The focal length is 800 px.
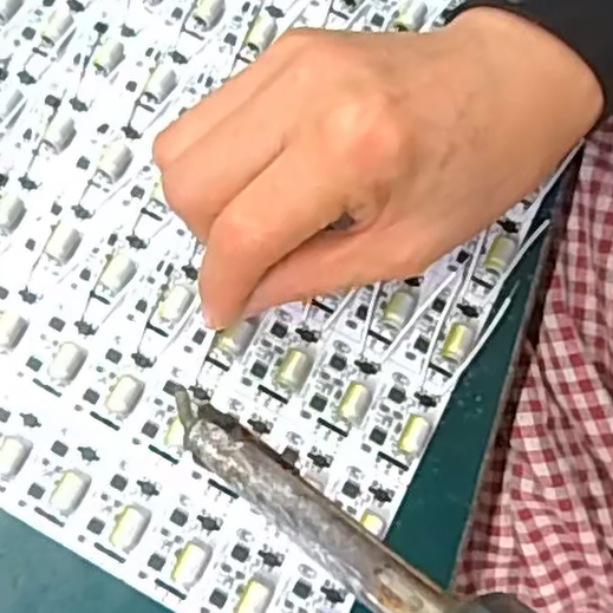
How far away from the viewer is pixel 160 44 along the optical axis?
0.950 feet

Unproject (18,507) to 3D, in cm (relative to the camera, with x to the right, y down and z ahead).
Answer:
(-9.3, 6.4, 25.0)

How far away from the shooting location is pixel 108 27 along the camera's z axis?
0.287 meters

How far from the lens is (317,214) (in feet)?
0.687

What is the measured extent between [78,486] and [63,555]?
2.3cm

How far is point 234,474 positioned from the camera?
207mm

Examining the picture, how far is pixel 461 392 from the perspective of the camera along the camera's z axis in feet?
0.924

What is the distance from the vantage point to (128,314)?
0.267 m

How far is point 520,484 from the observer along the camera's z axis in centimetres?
34.7

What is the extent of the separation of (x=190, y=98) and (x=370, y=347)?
11.1 cm

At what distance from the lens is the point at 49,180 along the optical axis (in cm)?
27.2

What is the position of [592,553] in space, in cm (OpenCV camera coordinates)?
(11.0, 9.7, 34.2)

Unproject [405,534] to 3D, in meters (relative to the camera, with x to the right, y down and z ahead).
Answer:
(0.030, 0.073, 0.268)

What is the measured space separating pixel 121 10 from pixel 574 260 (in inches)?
8.41

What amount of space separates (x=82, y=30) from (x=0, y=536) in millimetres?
182

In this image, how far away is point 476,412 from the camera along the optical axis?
0.926 feet
